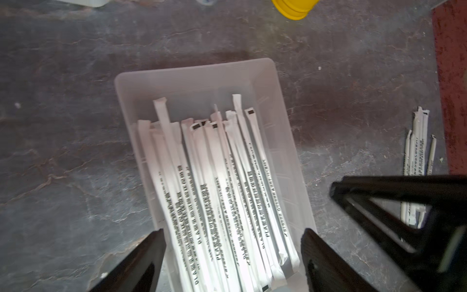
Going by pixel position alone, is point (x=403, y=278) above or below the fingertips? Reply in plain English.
In the frame, point (x=403, y=278) is below the fingertips.

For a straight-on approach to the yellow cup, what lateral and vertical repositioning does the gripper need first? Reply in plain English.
108 mm right and 155 mm up to line up with the yellow cup.

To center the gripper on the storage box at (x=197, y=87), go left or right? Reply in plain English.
Left!

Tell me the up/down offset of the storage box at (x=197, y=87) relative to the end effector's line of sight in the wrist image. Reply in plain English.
The storage box at (x=197, y=87) is 53 mm up.

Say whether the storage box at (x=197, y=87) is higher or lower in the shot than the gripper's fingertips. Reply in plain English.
The storage box at (x=197, y=87) is higher in the shot.

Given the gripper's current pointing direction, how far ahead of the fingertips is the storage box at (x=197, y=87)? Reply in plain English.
162 mm.

